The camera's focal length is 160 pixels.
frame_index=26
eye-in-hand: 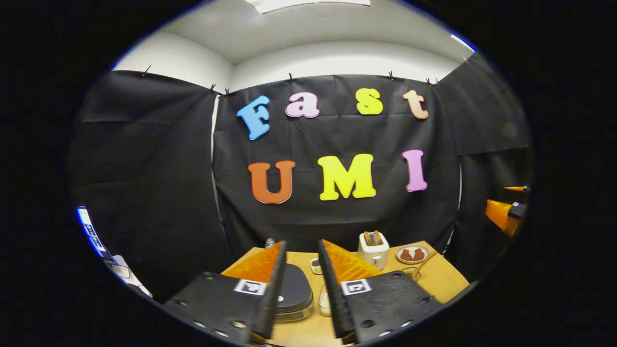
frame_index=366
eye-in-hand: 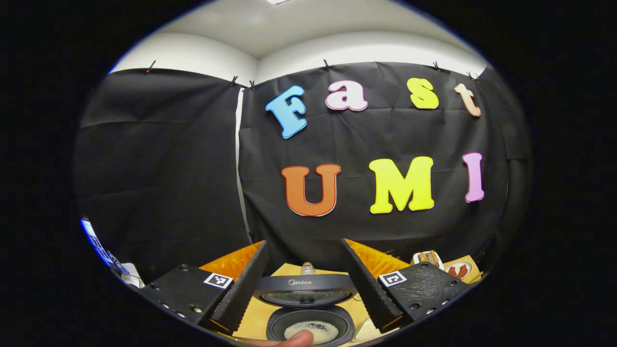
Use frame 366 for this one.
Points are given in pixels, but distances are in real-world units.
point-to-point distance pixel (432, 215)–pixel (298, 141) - 806 millimeters
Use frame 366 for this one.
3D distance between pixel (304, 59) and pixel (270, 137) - 936 millimeters
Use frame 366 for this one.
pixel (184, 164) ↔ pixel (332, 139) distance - 762 millimeters
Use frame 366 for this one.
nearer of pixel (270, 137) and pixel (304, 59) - Pixel (270, 137)
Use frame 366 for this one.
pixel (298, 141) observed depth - 797 millimeters
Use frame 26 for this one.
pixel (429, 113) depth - 734 millimeters
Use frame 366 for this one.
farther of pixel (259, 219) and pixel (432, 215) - Pixel (259, 219)
